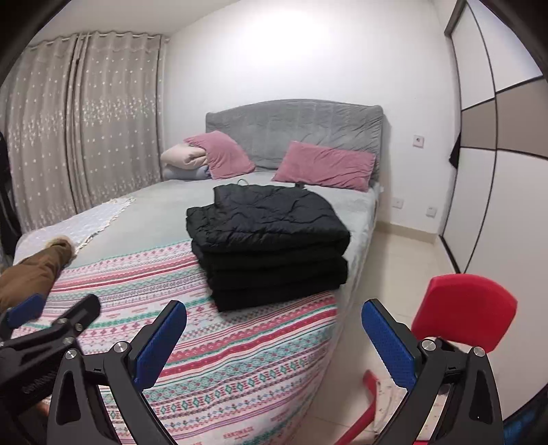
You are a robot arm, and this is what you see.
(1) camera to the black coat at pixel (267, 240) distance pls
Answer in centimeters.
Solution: 33.8 cm.
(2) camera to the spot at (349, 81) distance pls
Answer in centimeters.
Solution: 128.7 cm.
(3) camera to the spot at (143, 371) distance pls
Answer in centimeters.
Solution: 6.3 cm.
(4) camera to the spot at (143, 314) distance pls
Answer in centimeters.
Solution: 35.7 cm.
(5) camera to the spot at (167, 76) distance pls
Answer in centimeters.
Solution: 197.0 cm.
